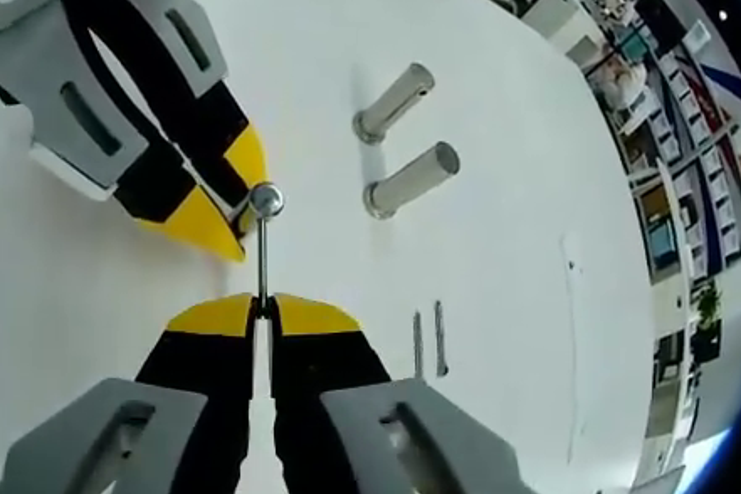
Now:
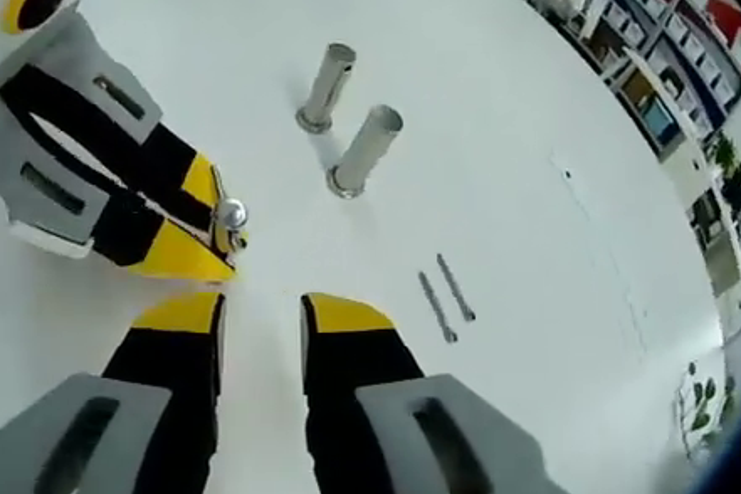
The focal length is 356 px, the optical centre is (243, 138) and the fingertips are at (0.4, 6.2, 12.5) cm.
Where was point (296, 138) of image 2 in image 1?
[347, 142]
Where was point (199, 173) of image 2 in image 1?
[246, 147]
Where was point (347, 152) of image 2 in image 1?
[394, 175]
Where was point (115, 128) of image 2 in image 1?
[175, 72]
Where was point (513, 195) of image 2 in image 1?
[519, 268]
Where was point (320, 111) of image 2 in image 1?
[378, 123]
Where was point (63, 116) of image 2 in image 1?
[122, 43]
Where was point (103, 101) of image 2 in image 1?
[170, 39]
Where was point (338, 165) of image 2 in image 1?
[379, 183]
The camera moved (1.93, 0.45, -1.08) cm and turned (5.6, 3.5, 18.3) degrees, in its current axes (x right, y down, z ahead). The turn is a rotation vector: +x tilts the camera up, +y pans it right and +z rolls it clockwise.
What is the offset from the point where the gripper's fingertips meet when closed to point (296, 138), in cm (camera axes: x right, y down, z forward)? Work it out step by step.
Match in image 1: (347, 142)
Lens distortion: too large to triangulate
Depth ≈ 24.1 cm
Right of the camera = (x - centre x) * depth / focal length = (296 - 243) * 24.1 / 356 = 3.6 cm
Down from the camera = (y - centre y) * depth / focal length = (138 - 138) * 24.1 / 356 = 0.0 cm
From the fingertips = (right, down, depth) - fingertips = (3.6, 0.0, 24.1) - (0.4, 6.2, 12.5) = (3.2, -6.2, 11.6) cm
Would the fingertips close on that exact spot? no
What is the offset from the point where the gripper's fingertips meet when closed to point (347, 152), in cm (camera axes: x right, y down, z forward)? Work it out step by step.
Match in image 1: (394, 175)
Lens distortion: too large to triangulate
Depth ≈ 20.7 cm
Right of the camera ≈ 6.2 cm
Down from the camera ≈ 0.9 cm
From the fingertips = (right, down, depth) - fingertips = (6.2, 0.9, 20.7) - (0.4, 6.2, 12.5) = (5.8, -5.3, 8.2) cm
Would the fingertips close on that exact spot? no
